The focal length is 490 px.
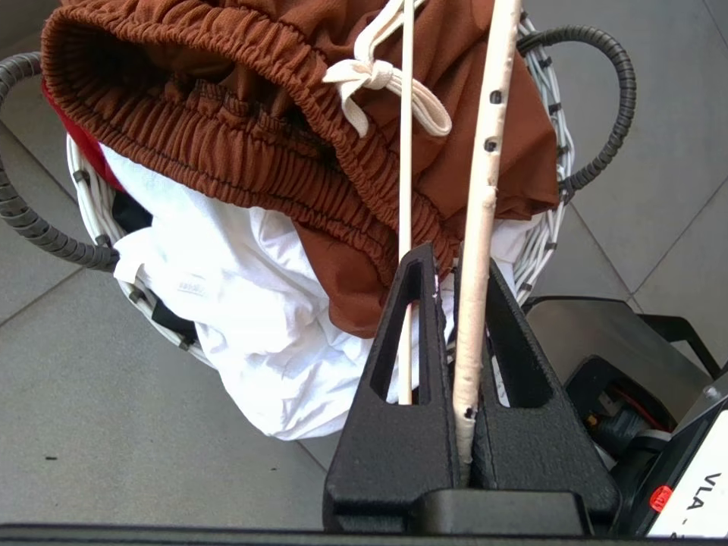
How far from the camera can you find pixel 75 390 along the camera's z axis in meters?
0.598

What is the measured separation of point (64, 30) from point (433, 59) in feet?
0.568

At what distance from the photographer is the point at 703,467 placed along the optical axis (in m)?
0.362

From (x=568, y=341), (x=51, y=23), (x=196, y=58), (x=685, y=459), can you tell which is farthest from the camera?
(x=568, y=341)

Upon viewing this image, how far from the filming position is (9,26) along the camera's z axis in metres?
0.570

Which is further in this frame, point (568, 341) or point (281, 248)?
point (568, 341)

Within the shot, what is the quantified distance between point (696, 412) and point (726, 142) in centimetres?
87.9

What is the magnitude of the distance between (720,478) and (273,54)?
1.326ft

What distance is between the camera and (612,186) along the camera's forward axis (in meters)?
0.899

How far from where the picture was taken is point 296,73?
0.717 ft

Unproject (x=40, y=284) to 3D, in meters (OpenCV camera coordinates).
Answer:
(-0.368, 0.014, 0.593)

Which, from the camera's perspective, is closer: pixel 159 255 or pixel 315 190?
pixel 315 190

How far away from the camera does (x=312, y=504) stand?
0.684m

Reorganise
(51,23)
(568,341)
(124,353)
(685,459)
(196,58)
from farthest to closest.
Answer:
(124,353)
(568,341)
(685,459)
(196,58)
(51,23)

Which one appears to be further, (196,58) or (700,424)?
(700,424)

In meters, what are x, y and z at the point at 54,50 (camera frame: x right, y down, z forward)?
(-0.128, -0.093, 0.216)

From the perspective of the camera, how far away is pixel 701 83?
0.998 metres

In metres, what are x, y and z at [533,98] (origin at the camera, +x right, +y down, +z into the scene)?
(0.112, -0.115, 0.321)

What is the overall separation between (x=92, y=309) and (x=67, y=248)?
0.368 m

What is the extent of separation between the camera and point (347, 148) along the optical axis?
9.32 inches

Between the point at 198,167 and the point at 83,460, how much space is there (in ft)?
1.696

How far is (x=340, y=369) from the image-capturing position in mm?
334

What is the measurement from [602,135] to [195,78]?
853mm
